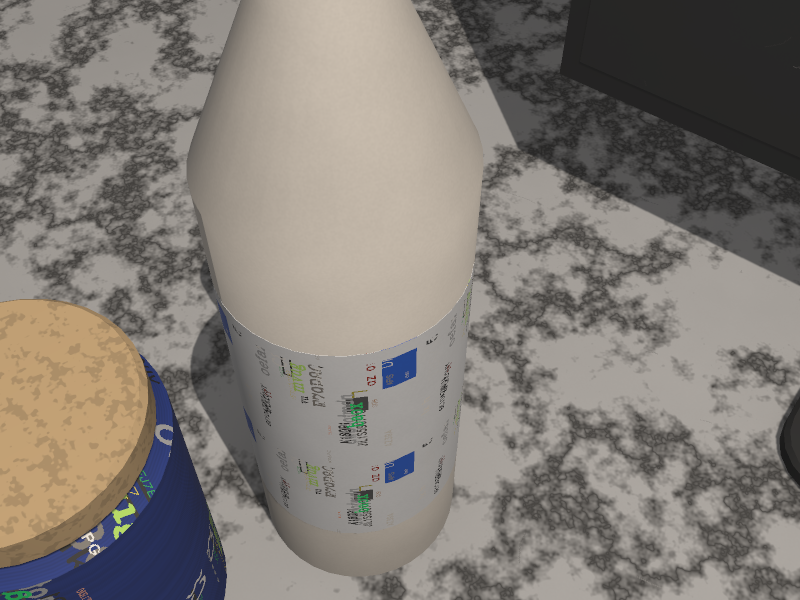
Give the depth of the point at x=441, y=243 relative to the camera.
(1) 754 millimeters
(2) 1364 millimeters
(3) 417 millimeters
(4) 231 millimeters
4

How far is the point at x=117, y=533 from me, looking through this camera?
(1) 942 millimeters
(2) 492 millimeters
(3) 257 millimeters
3

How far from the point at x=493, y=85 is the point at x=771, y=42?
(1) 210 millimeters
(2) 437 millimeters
1

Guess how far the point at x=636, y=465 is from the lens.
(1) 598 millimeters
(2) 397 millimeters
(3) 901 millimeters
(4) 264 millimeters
2

